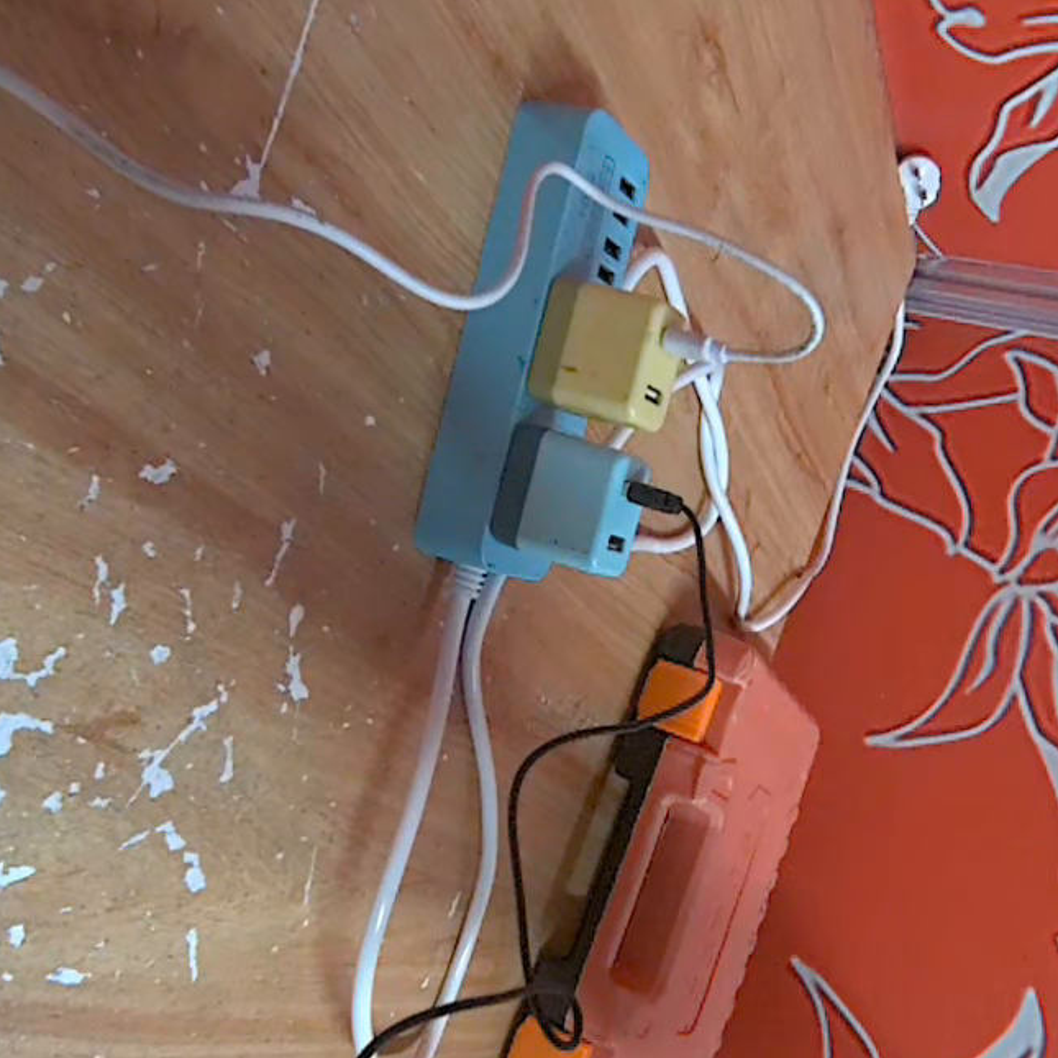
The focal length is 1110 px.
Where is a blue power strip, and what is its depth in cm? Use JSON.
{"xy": [579, 238], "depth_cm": 39.6}
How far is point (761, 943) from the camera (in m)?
0.829
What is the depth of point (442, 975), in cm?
50.3
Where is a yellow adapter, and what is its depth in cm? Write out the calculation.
Location: (601, 361)
Endpoints: (540, 340), (682, 368)
Span in pixels = √((682 - 540)² + (368 - 340)²) = 145 px
Physical span ≈ 5.0 cm
Distance from the camera = focal length · physical span / span in pixels = 1110 · 5.0 / 145 = 38.3 cm
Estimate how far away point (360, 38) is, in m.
0.325
